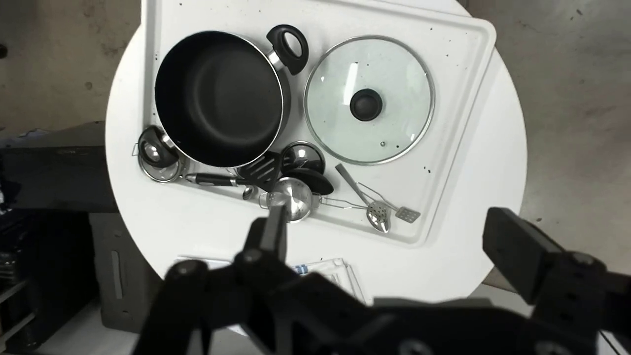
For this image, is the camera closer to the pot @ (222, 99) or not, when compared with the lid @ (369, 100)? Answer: no
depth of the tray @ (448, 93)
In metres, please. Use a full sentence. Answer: In this image, the depth of the tray @ (448, 93) is roughly 0.666 metres.
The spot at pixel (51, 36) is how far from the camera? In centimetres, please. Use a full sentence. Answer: The camera sees the spot at pixel (51, 36) at a depth of 158.1 centimetres.
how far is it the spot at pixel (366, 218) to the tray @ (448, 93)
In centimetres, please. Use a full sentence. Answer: The segment joining the spot at pixel (366, 218) and the tray @ (448, 93) has a length of 30.1 centimetres.
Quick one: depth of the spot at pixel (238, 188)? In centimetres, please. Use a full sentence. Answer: Looking through the camera, the spot at pixel (238, 188) is about 82.2 centimetres away.
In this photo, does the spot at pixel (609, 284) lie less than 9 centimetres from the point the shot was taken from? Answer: no
